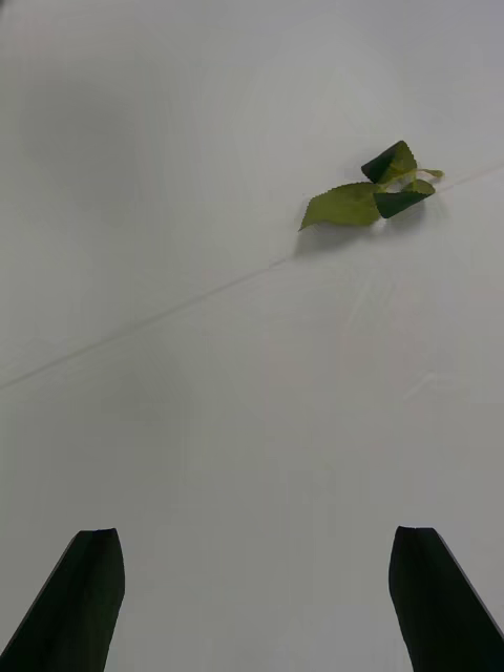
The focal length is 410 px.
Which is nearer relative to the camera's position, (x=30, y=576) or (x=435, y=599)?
(x=435, y=599)

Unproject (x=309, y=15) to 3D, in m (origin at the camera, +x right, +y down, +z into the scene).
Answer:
(0.056, -0.291, 0.368)

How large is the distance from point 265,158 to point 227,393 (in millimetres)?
188

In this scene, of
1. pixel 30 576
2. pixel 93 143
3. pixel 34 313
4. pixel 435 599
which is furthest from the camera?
pixel 93 143

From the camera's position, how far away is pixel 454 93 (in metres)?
0.32

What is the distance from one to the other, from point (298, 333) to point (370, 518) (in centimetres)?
12.0

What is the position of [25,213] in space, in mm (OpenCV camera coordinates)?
(-182, -102, 337)

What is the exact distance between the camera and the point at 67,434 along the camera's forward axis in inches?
10.84

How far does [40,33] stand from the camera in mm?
407

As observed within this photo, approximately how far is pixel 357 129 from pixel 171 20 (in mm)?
221

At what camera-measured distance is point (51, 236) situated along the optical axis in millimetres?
327

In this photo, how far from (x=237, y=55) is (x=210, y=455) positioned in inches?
13.48

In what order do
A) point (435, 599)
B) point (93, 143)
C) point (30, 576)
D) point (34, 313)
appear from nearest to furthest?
1. point (435, 599)
2. point (30, 576)
3. point (34, 313)
4. point (93, 143)

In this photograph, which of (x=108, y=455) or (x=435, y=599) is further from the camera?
(x=108, y=455)

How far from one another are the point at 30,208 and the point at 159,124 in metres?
0.13

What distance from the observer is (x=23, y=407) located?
0.935 ft

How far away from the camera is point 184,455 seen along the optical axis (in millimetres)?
262

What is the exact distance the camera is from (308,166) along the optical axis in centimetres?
31.7

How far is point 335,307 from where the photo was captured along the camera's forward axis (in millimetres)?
279

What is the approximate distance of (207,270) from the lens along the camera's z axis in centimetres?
30.0

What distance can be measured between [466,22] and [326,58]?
0.392ft

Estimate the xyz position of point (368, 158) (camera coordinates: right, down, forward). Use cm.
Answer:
(9.2, -13.7, 31.3)

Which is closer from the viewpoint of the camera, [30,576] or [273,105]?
[30,576]
